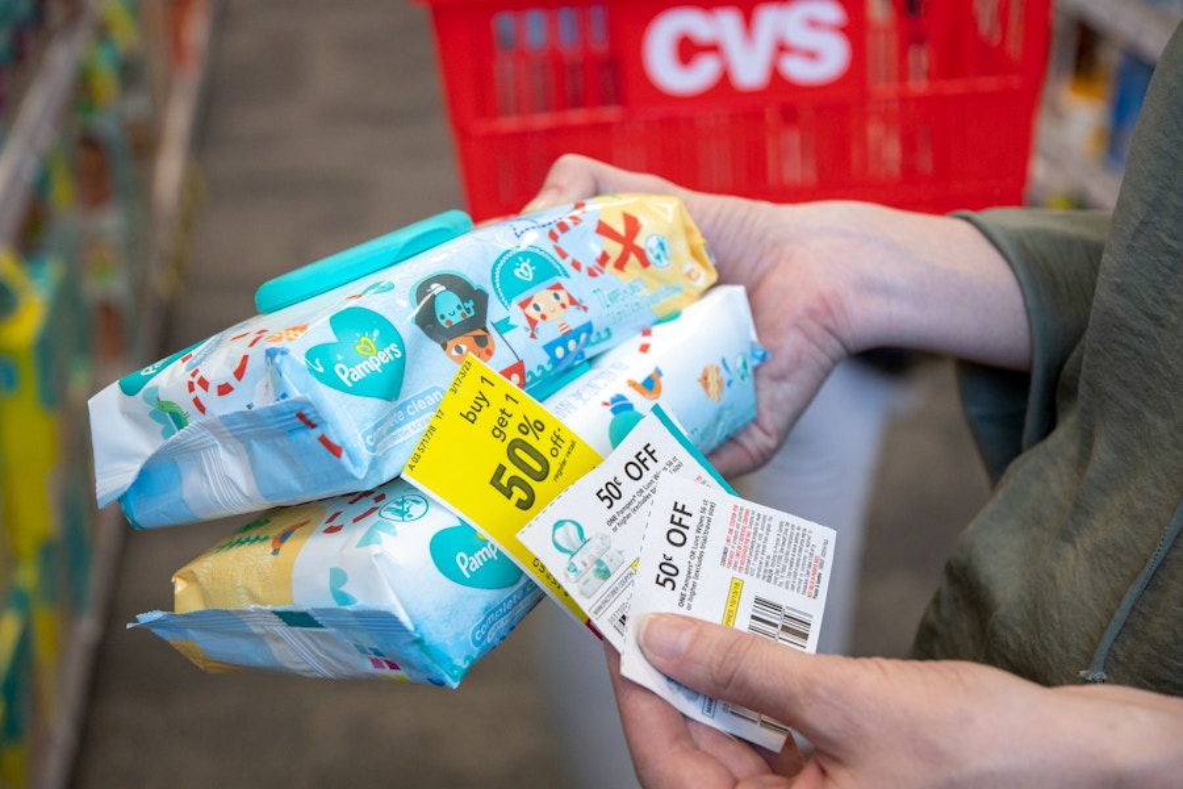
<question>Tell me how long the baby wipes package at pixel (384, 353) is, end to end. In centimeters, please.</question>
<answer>19.3 centimeters</answer>
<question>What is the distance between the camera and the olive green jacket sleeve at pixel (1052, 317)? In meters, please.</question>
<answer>0.630 meters</answer>
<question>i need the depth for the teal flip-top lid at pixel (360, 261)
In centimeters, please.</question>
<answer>56.6 centimeters</answer>
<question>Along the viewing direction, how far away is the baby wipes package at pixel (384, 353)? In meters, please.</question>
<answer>0.526 meters</answer>
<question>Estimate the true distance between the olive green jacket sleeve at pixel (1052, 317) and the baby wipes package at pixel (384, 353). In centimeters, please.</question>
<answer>24.5 centimeters</answer>
